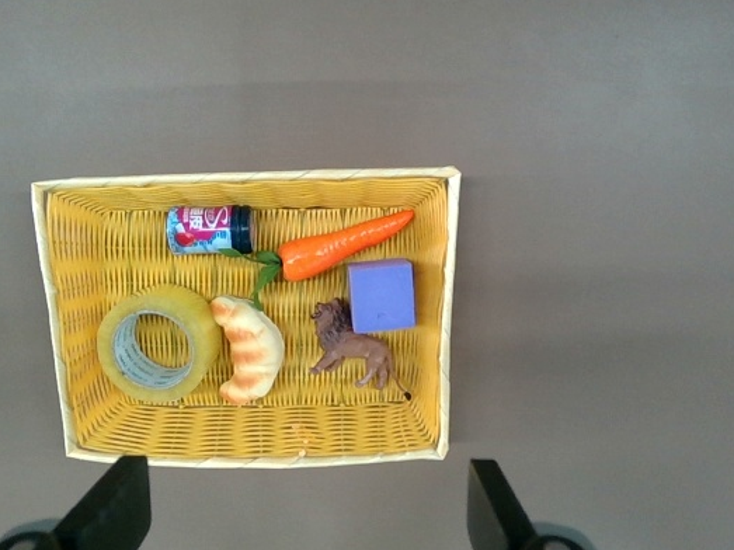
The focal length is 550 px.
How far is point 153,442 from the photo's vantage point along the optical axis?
1.802 feet

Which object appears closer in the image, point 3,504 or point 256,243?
point 256,243

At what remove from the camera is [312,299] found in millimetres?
577

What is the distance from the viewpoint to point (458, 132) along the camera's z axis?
552 mm

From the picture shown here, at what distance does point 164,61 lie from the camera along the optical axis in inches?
20.74

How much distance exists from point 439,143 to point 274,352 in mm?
269

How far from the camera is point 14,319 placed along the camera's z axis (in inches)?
22.30

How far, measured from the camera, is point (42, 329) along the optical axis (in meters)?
0.570

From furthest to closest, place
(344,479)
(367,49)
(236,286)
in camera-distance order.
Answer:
(344,479) > (236,286) > (367,49)

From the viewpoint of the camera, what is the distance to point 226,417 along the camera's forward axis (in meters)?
0.583

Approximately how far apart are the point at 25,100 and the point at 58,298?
20.3 centimetres

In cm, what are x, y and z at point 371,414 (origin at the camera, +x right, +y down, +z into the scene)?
(0.4, 15.0, 58.6)

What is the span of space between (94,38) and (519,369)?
0.553 metres

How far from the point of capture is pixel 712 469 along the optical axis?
0.627 meters

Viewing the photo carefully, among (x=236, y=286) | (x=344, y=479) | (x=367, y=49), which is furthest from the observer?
(x=344, y=479)

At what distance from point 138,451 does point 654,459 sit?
0.565 metres

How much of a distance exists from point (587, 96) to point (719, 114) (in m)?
0.138

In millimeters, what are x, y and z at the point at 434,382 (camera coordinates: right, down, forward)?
(66, 106, 541)

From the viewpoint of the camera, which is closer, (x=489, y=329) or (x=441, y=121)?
(x=441, y=121)

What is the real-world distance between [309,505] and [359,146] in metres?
0.404

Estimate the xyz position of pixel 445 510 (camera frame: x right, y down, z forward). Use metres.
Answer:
(0.090, 0.270, 0.625)

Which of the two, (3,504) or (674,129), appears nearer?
(674,129)

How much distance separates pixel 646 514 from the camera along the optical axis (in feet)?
2.081
